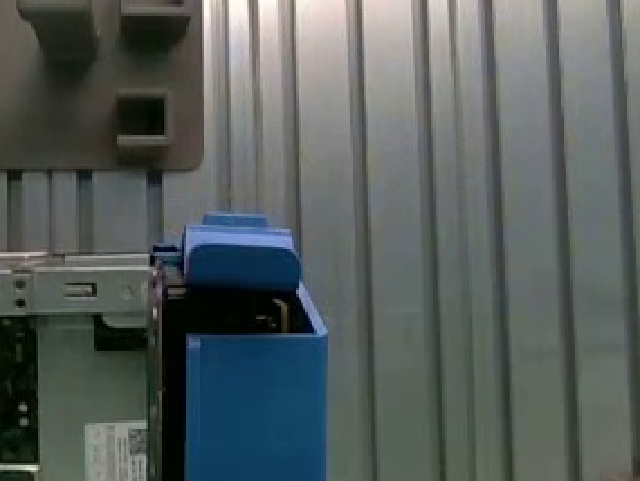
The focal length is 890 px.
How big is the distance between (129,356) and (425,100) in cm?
26.6

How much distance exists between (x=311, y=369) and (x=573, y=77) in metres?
0.462

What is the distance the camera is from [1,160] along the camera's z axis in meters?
0.475

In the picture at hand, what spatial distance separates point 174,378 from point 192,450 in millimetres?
11

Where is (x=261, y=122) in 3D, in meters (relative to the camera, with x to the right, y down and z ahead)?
(-0.034, -0.068, 0.513)

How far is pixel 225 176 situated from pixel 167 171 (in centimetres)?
3.4

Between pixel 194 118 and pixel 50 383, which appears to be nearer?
pixel 50 383

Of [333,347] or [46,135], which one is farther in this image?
[333,347]

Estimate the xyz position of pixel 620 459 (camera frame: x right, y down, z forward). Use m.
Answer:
(0.171, 0.125, 0.562)

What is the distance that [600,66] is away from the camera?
0.556 m

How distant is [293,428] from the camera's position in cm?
13.1

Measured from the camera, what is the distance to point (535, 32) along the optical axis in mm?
548

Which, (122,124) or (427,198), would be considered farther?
(427,198)

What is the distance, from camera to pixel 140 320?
33.2 cm

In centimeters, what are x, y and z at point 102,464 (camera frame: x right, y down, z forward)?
(-8.4, 8.6, 34.3)

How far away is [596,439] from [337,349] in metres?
0.161

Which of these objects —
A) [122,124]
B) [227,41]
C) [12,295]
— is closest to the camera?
[12,295]

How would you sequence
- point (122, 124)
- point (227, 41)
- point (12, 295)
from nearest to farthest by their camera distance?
1. point (12, 295)
2. point (122, 124)
3. point (227, 41)

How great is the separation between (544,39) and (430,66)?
7.2cm

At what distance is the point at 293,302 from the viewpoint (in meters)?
0.137

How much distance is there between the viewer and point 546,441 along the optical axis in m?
0.552

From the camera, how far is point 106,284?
0.328 metres

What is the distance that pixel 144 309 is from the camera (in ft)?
1.085
